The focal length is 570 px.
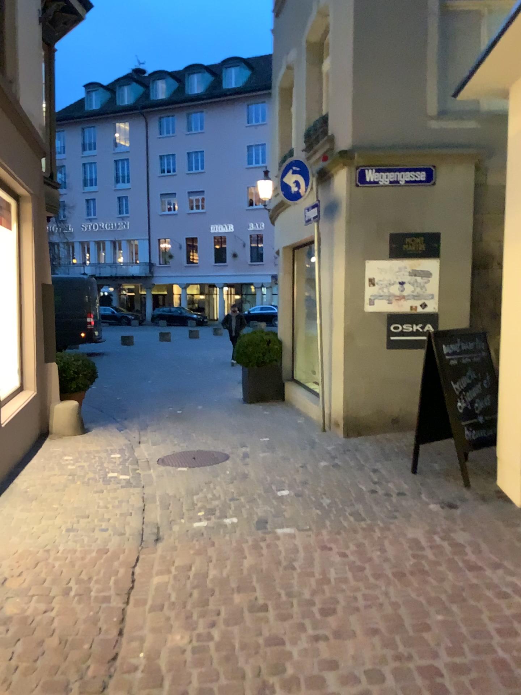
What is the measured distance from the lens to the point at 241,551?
3424mm

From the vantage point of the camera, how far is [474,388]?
190 inches

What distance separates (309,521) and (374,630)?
1.39m

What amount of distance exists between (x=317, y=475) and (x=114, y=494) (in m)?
1.67

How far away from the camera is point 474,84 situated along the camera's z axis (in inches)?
163

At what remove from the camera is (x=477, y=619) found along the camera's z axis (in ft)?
8.36

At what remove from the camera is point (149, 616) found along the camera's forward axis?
2688 millimetres

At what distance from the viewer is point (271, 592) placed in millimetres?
2877

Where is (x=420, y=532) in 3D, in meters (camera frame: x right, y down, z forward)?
(1.02, 1.21, 3.61)

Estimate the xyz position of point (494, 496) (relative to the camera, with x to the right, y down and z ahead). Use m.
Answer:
(1.74, 1.16, 4.25)

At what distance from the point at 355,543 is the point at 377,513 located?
55 centimetres

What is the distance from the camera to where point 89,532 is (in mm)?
3766

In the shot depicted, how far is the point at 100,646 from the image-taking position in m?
2.44

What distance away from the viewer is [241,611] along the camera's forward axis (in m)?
2.69

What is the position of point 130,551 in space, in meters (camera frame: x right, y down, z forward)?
(-0.78, 1.28, 3.47)
